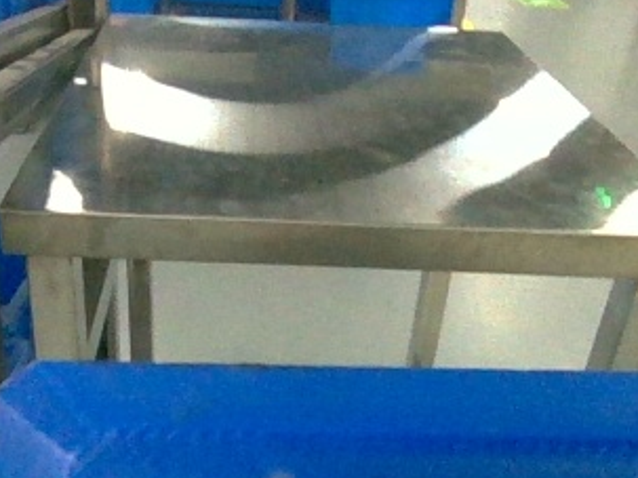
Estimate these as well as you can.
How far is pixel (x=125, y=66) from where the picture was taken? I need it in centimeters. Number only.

96.5

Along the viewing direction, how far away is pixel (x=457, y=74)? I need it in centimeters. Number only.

103.9

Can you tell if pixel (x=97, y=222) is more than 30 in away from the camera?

no

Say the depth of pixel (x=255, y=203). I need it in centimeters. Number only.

67.2

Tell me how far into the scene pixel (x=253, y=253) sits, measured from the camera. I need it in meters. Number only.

0.643

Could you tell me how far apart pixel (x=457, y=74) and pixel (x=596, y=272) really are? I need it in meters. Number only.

0.426

